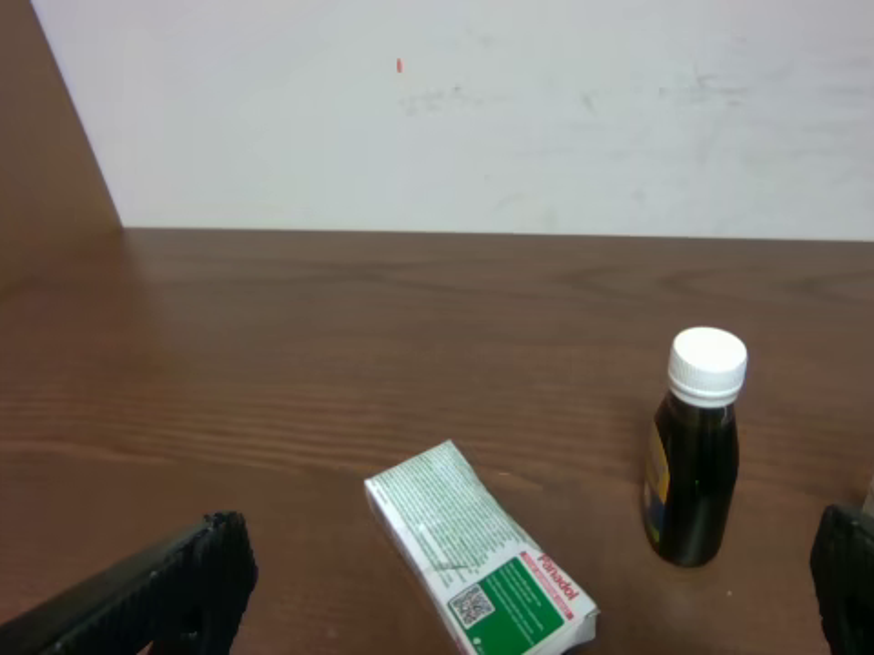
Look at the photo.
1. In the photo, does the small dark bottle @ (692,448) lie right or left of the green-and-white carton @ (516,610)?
right
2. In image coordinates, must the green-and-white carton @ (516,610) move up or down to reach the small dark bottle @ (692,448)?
up
